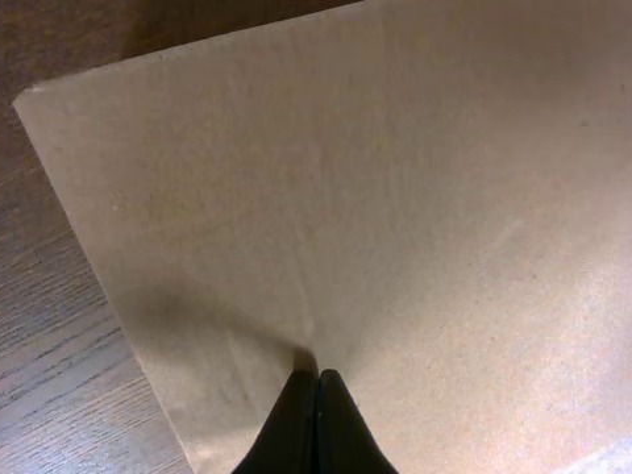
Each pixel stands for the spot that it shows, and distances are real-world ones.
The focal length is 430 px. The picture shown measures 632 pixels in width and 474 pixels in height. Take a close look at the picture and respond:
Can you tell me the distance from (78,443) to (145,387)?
39 millimetres

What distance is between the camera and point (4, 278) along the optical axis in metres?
0.17

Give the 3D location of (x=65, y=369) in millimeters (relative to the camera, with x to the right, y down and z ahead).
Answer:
(-108, 57, 183)

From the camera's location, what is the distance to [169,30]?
0.16 metres

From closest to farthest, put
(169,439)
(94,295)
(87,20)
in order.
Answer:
(87,20)
(94,295)
(169,439)

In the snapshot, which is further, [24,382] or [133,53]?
[24,382]

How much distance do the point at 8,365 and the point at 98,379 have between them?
35mm

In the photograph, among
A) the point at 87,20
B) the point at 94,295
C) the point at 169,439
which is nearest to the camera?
the point at 87,20

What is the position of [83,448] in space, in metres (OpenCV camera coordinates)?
(-0.107, 0.097, 0.196)

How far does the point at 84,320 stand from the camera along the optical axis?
0.18 metres

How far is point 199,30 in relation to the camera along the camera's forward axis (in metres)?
0.16

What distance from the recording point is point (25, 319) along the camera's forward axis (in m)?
0.17

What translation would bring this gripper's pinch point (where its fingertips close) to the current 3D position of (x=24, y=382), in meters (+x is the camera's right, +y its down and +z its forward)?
(-0.123, 0.028, 0.085)

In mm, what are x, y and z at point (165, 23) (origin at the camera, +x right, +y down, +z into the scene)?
(-56, -79, 157)

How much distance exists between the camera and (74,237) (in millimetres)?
169

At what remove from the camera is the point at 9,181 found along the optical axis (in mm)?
158

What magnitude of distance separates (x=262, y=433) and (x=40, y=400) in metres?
0.17

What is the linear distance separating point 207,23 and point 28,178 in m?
0.09

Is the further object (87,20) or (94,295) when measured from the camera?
(94,295)

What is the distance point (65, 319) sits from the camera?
0.18 metres

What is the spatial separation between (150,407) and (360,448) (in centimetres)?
16.9

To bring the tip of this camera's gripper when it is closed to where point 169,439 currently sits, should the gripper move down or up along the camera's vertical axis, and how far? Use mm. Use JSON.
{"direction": "down", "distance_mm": 64}

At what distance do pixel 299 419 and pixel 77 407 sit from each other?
165 mm

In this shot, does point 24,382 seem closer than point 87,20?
No

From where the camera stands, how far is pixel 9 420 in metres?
0.18

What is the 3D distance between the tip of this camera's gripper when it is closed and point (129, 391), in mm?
135
